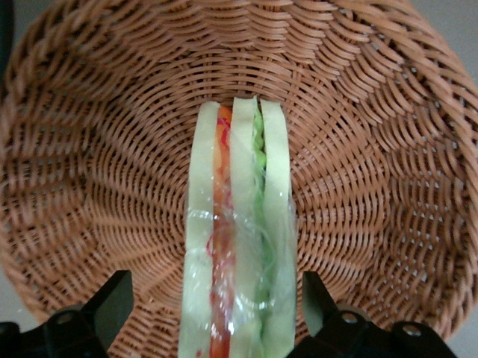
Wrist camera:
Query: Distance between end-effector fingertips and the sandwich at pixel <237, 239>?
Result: 44 millimeters.
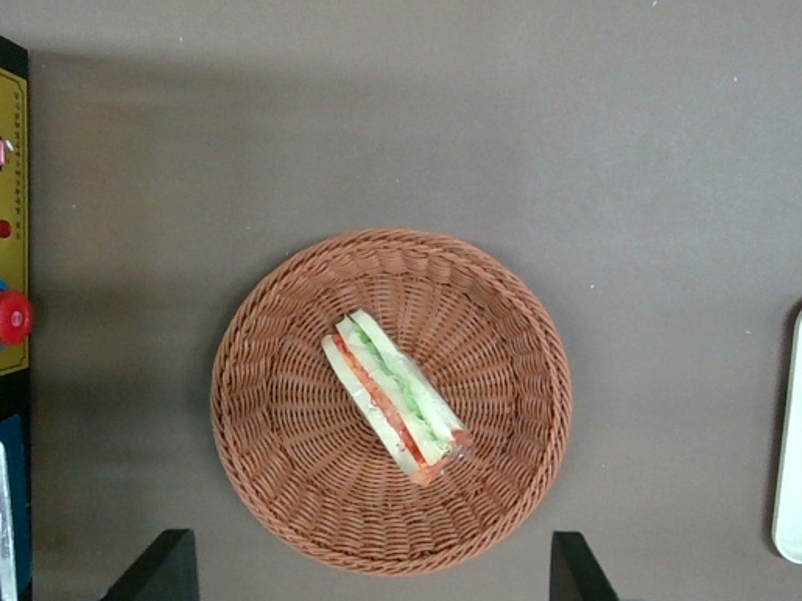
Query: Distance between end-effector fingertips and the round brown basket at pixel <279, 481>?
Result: 385 millimeters.
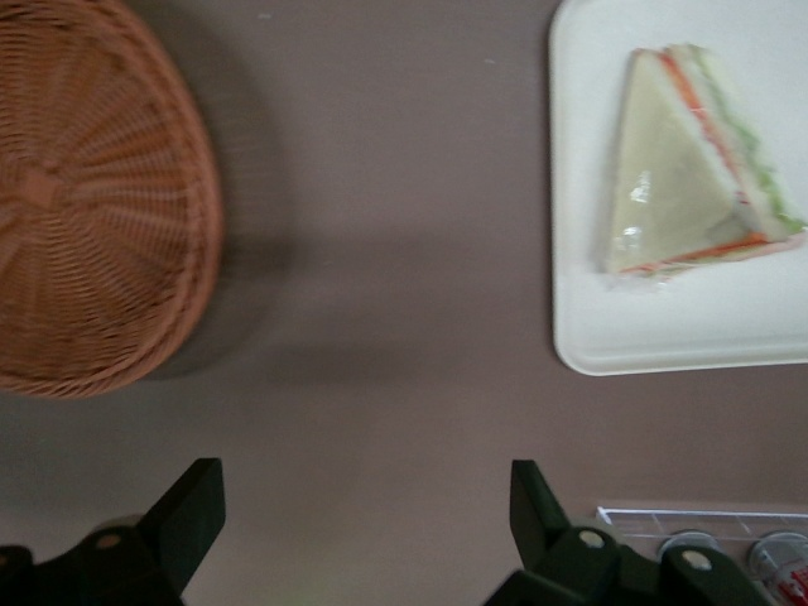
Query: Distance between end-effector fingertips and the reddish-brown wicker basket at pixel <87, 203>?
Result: 313 millimeters.
